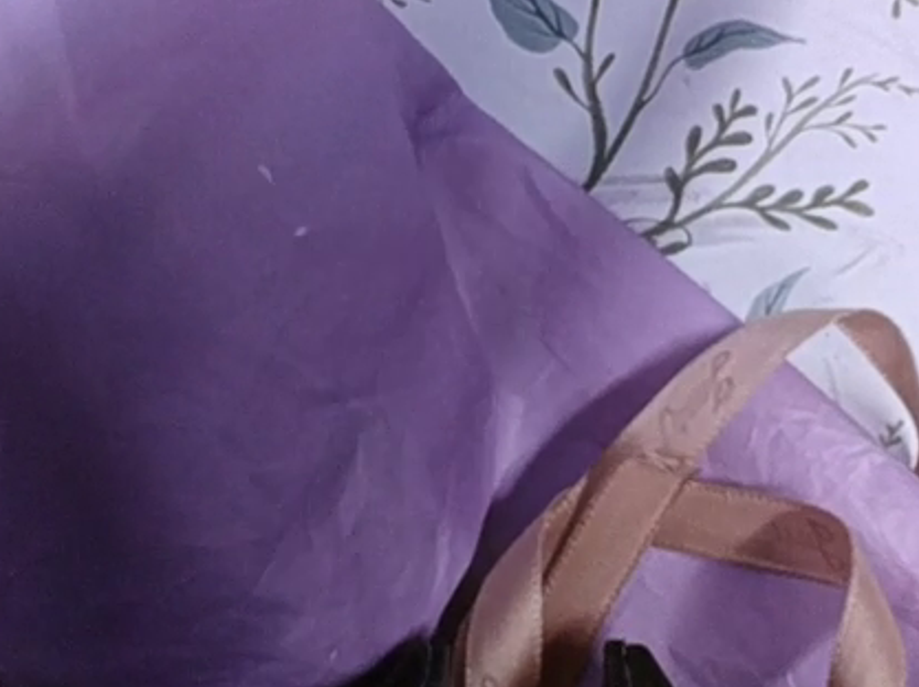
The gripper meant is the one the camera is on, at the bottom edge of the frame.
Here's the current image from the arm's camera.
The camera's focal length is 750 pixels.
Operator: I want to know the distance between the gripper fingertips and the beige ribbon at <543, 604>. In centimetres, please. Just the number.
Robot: 1.2
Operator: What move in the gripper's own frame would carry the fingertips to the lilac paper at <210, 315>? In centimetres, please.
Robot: left: 3.2, up: 5.5 and forward: 0.0
